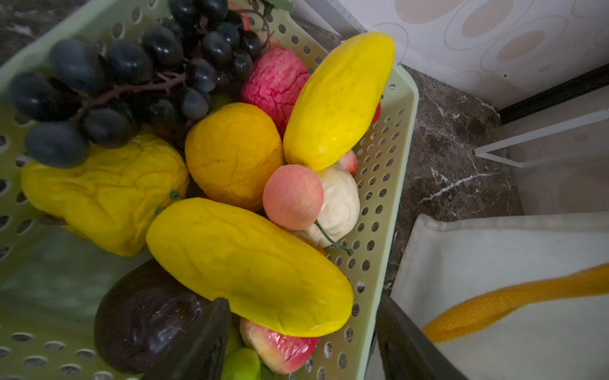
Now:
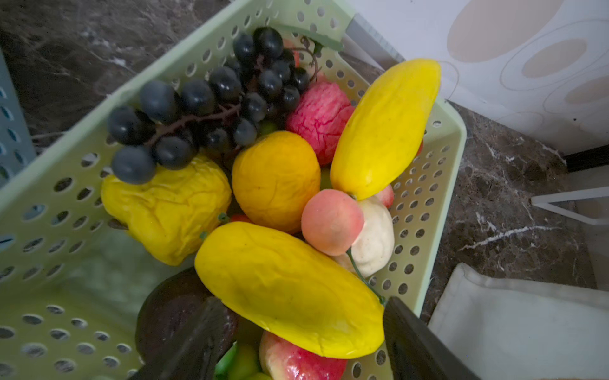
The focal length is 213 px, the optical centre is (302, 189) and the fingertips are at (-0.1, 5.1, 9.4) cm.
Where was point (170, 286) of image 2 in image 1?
[126, 282]
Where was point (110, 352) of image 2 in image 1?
[68, 360]
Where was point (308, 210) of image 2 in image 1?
[268, 188]
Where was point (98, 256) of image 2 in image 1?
[35, 262]
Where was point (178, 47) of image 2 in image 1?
[93, 3]
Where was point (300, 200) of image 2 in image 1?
[264, 170]
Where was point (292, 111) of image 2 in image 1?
[246, 80]
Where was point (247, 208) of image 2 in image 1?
[207, 186]
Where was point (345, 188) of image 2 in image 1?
[297, 159]
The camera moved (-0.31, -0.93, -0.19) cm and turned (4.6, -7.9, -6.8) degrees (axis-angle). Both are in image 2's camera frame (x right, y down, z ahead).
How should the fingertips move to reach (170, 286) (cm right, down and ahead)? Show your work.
Match in image 1: (126, 282)
Lens distortion: small, but non-square pixels can throw off triangulation
Depth by eye ~ 12.4 cm
Right of the camera ~ -7.7 cm
Down from the camera ~ 5.3 cm
Offset = (right, down, depth) - fingertips = (-7.7, 5.3, 12.4) - (-0.1, 5.1, 9.4) = (-7.6, 0.2, 3.0) cm
Is that point where the fingertips would close? no
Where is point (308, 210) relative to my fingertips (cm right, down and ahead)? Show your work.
Match in image 1: (268, 188)
Lens distortion: small, but non-square pixels can throw off triangulation
Depth by eye ~ 12.9 cm
Right of the camera = (x - centre x) * depth / focal length = (308 - 302) * 12.9 / 213 = 0.4 cm
Down from the camera = (y - centre y) * depth / focal length = (210 - 189) * 12.9 / 213 = 1.3 cm
Offset = (right, down, depth) - fingertips = (0.4, 1.3, 12.9) - (-0.1, 5.1, 9.4) = (0.5, -3.8, 3.5) cm
Is that point where the fingertips would close? no
